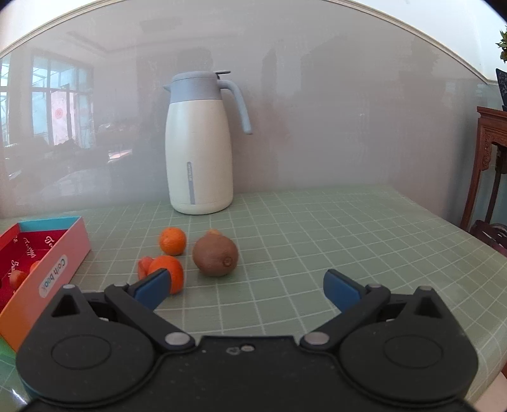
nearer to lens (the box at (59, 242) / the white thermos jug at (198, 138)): the box
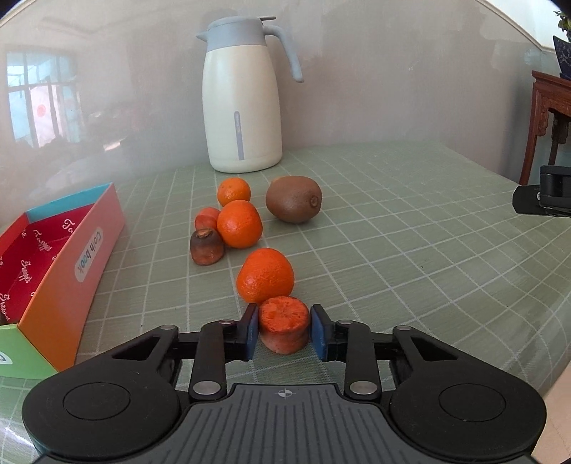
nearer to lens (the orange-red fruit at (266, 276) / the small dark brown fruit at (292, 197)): the orange-red fruit
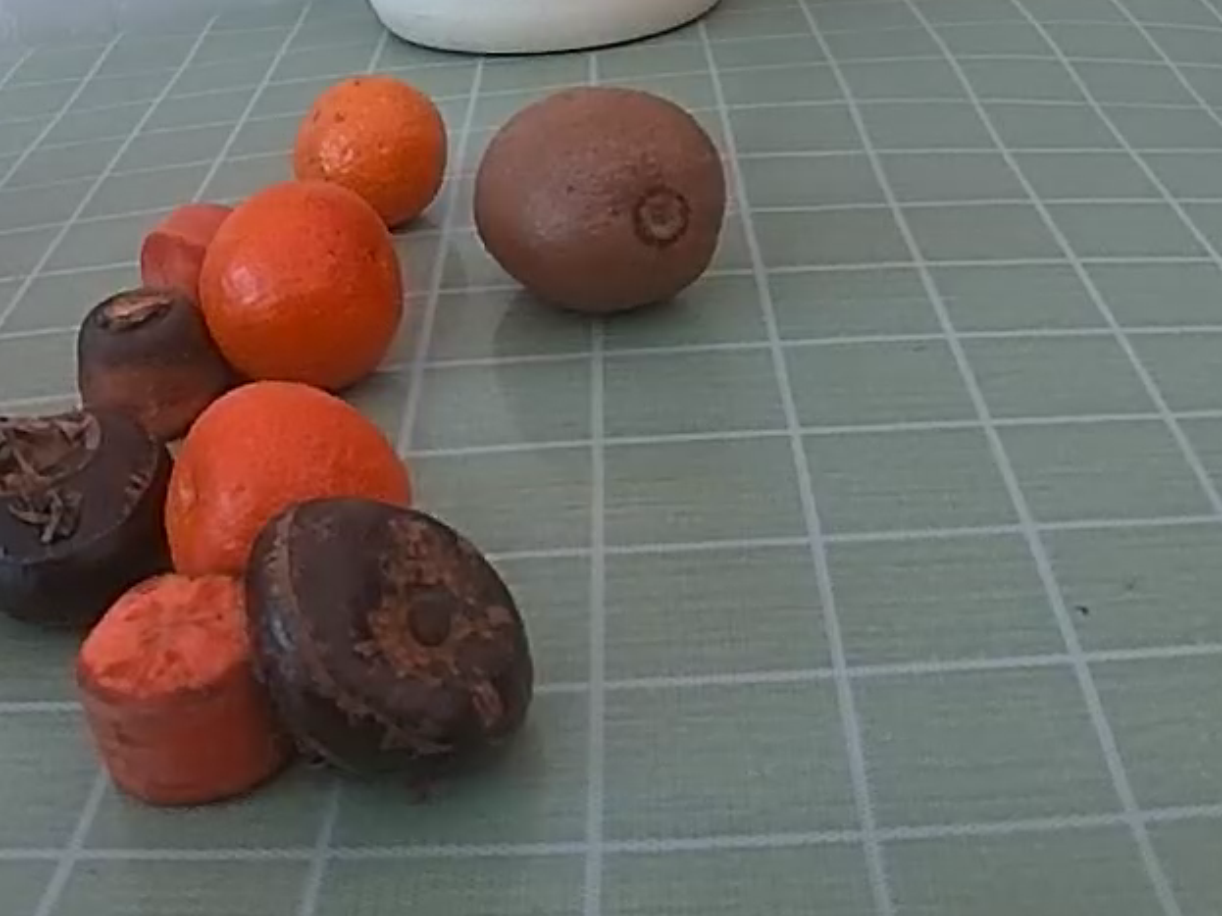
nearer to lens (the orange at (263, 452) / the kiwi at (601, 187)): the orange
